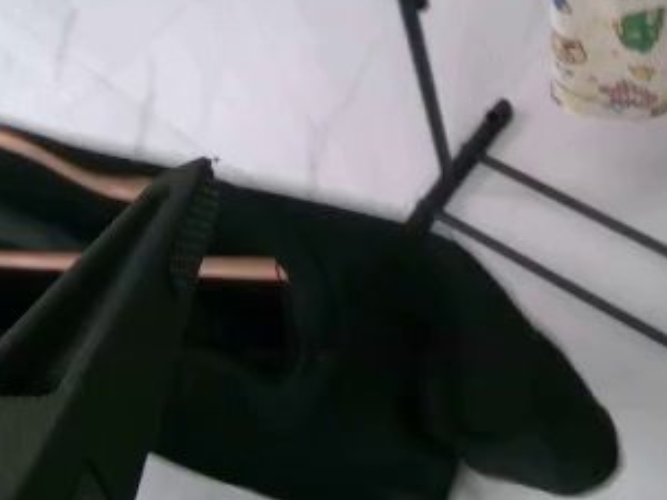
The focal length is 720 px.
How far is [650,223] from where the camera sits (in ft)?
3.89

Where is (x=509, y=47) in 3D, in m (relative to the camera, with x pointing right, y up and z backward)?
(0.367, 0.421, -1.426)

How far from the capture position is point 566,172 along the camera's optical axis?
1.27m

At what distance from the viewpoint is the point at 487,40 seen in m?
1.44

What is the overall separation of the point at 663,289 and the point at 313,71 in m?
0.83

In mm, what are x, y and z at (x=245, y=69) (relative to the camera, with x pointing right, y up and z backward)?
(-186, 393, -1559)

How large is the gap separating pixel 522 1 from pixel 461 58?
0.20m

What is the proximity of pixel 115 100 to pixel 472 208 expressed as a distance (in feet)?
2.73

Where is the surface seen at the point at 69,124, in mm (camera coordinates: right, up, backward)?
(-564, 274, -1609)

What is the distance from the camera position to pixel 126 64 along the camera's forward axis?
1647mm

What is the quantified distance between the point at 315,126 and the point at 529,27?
1.625ft

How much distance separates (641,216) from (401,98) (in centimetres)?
53.0

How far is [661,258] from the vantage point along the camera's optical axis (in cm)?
115.3

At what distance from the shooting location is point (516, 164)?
130.7 cm

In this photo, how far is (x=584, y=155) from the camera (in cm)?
127.9

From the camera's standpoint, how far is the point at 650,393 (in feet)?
3.52

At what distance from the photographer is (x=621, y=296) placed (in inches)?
45.28
